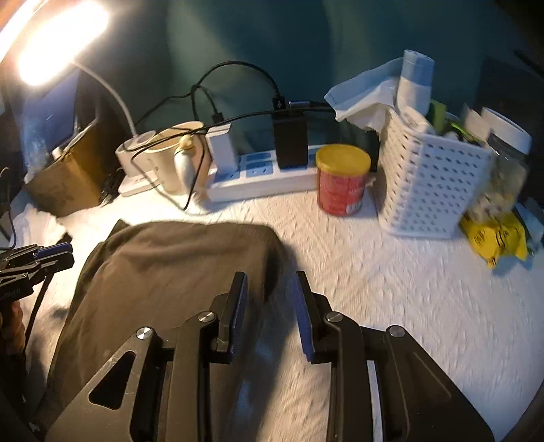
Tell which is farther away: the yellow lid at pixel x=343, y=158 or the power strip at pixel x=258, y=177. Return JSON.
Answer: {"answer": "power strip"}
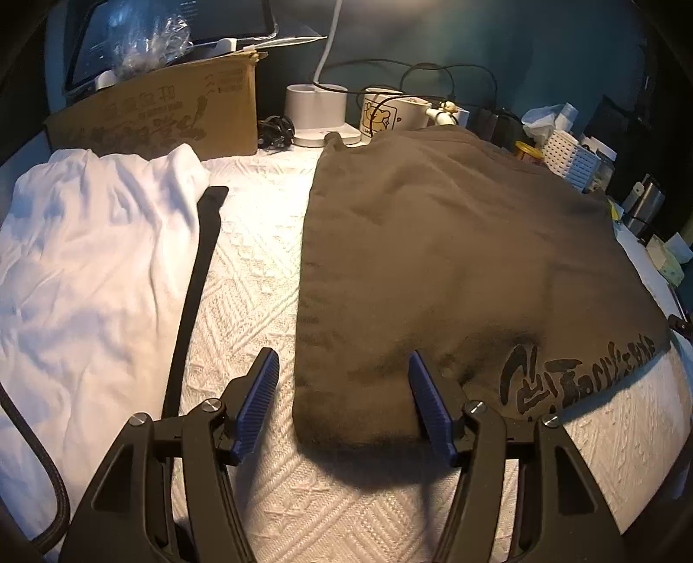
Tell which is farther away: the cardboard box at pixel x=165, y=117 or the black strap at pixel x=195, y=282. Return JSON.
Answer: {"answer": "cardboard box"}
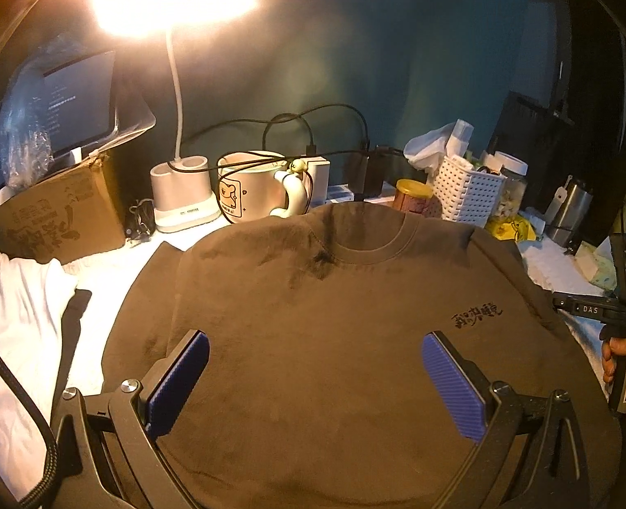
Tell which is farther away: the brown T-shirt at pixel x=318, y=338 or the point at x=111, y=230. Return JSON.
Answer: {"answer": "point at x=111, y=230"}
